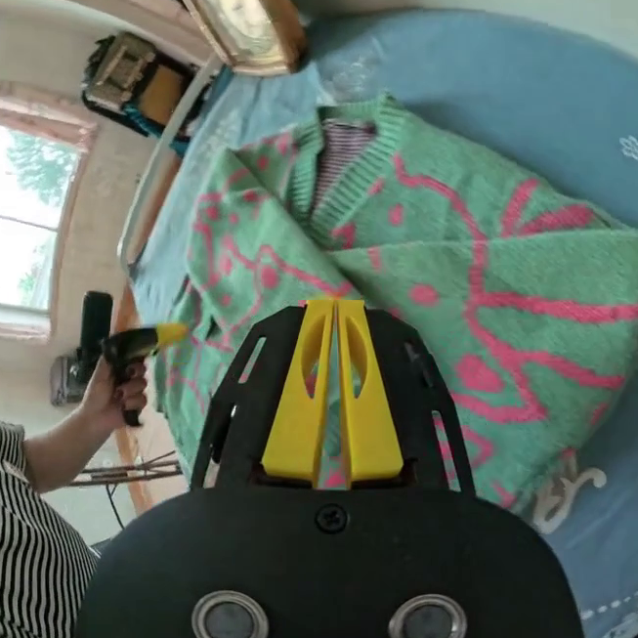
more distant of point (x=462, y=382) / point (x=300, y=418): point (x=462, y=382)
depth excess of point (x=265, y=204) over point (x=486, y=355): 15.4 centimetres
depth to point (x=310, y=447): 6.5 centimetres
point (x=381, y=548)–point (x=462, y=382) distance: 17.8 centimetres
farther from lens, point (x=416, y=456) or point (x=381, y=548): point (x=416, y=456)
